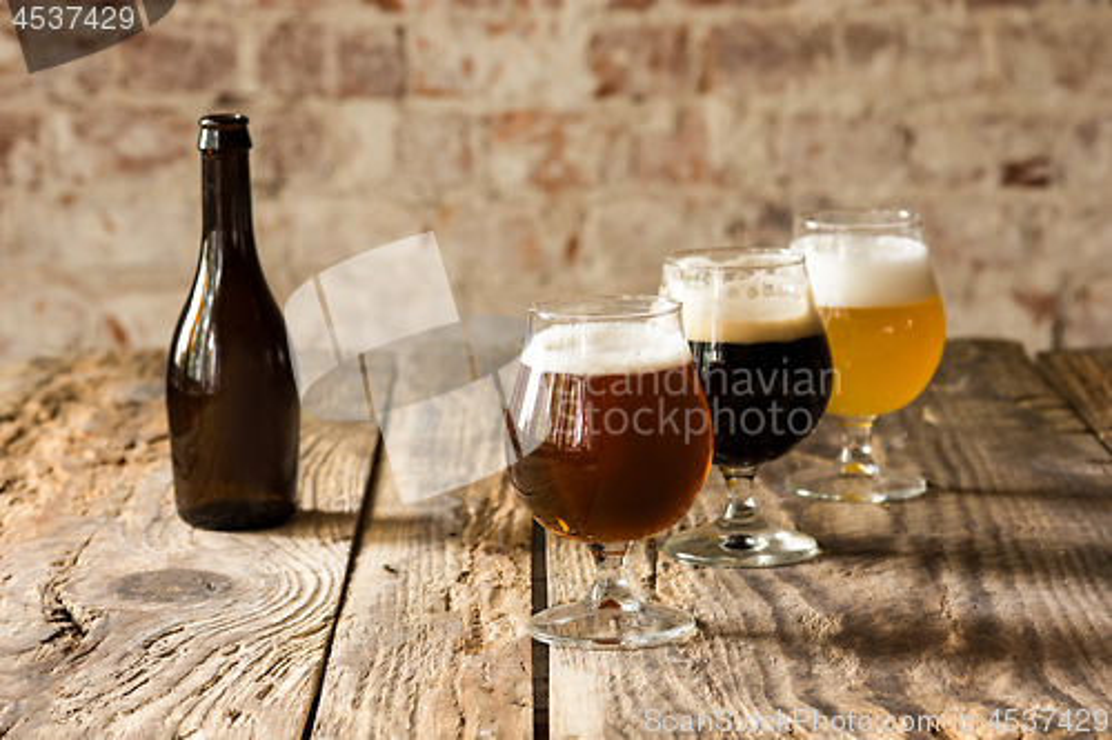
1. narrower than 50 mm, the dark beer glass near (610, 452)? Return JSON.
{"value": false}
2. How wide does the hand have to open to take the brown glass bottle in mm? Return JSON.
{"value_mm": 65}
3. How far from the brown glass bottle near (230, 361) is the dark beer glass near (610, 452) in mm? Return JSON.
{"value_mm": 262}
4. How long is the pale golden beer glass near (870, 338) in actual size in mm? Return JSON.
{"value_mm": 165}
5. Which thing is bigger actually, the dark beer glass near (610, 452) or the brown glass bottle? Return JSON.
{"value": "brown glass bottle"}
